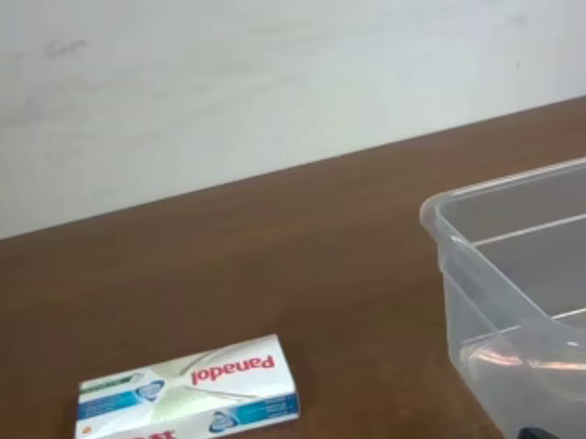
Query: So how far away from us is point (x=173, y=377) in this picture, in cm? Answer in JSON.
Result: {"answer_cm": 33.2}
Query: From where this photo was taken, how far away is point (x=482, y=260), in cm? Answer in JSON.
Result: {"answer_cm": 26.6}
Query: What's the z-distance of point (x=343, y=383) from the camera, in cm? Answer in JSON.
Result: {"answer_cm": 35.0}
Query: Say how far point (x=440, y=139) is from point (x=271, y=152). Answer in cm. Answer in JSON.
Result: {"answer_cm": 17.7}
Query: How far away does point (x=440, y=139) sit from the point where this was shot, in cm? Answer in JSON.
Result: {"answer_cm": 65.1}
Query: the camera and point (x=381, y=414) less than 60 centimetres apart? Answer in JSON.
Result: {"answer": true}
